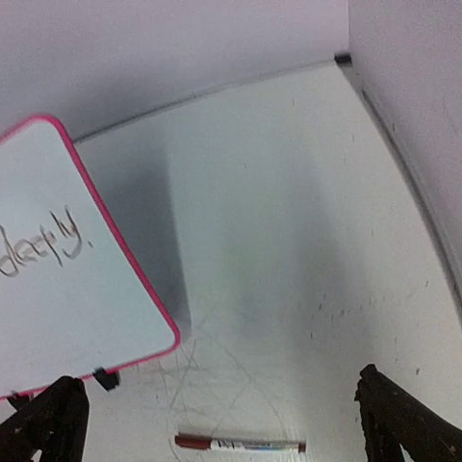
the whiteboard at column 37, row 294 lateral side vs the fingertips: left
camera-to-marker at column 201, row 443 distance: 315 mm
the whiteboard distance from viewpoint: 309 mm
finger alignment to the marker: 21 mm to the left, 261 mm down
